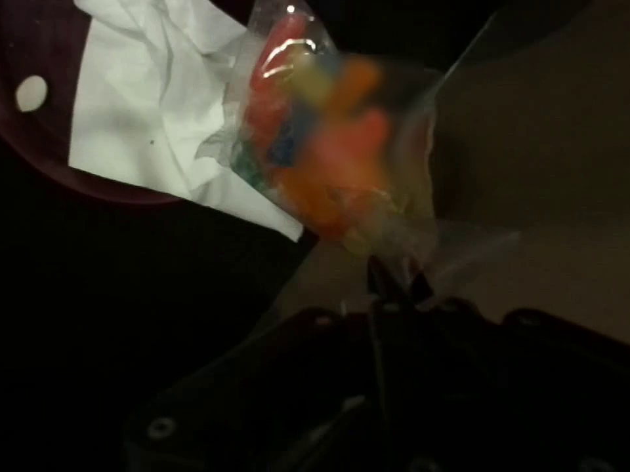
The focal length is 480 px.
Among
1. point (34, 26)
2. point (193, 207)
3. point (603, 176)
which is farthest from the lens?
point (193, 207)

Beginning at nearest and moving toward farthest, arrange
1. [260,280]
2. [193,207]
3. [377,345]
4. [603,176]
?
[377,345], [603,176], [193,207], [260,280]

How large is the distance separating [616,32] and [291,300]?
1.034 feet

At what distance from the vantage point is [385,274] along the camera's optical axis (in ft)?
0.498

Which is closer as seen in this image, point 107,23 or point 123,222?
point 107,23

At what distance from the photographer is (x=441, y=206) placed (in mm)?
381

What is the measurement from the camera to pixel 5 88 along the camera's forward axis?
0.821ft

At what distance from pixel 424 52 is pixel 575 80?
4.39 inches

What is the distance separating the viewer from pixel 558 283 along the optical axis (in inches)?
11.91

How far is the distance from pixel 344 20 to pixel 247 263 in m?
0.202

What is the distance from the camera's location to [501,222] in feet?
1.119

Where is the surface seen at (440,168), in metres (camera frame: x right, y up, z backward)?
(0.100, 0.055, -0.392)

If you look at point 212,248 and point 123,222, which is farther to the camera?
point 212,248

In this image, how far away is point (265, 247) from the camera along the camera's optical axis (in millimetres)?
404

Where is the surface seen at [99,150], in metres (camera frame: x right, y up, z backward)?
(-0.126, 0.050, -0.278)

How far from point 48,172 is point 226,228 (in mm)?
136

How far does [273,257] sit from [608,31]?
0.971 ft

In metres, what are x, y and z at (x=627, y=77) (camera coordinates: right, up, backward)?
(0.202, 0.103, -0.319)

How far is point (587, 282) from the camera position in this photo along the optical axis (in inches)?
11.51

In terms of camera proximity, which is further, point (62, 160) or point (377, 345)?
point (62, 160)

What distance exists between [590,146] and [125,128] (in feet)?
0.954

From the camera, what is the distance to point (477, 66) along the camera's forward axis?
1.315 ft

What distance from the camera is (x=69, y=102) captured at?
27.1 centimetres
